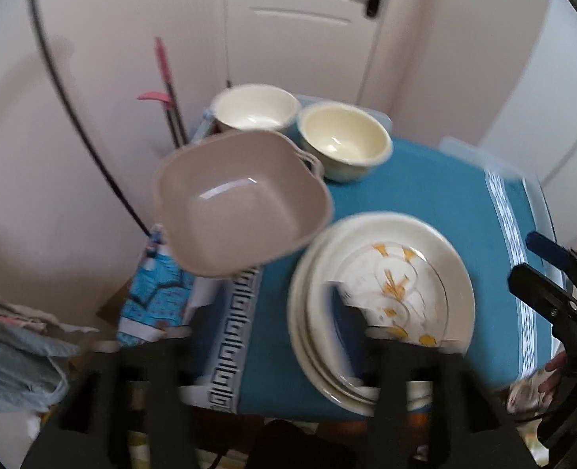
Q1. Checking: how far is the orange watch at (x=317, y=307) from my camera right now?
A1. I can't find the orange watch in this picture.

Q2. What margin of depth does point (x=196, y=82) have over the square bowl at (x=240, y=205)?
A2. by 665 mm

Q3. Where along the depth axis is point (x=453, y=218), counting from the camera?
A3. Around 324 mm.

